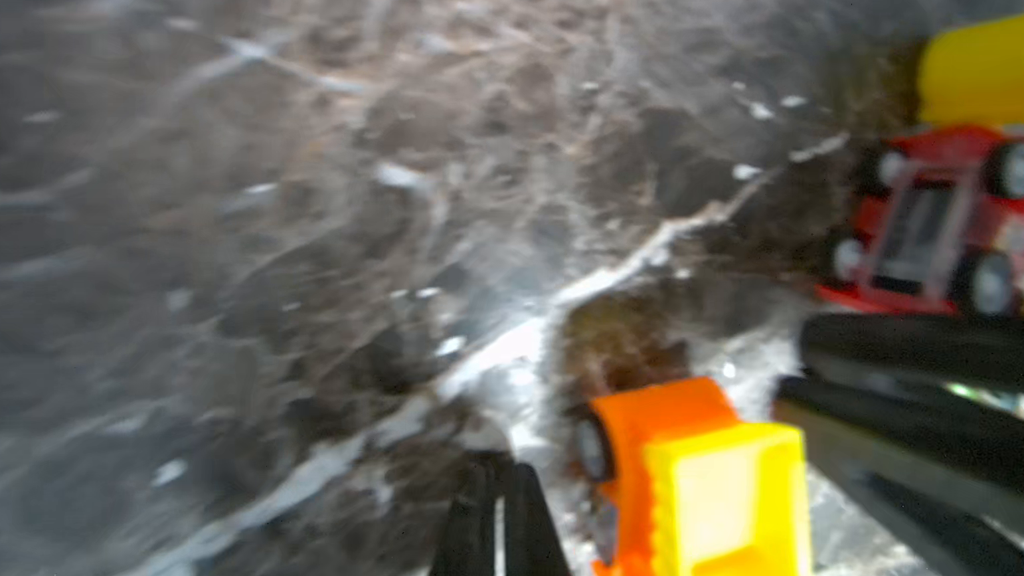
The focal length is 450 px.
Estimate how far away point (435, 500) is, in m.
0.096
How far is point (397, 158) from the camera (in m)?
0.084
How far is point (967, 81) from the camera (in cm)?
10.1
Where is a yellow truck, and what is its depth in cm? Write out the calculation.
Location: (729, 519)
Endpoints: (618, 510), (808, 508)
Apparent span = √((808 − 618)² + (510 − 508)²) = 190 px
True span ≈ 3.3 cm
Distance = focal length × true span / apparent span = 450 × 3.3 / 190 = 7.8 cm
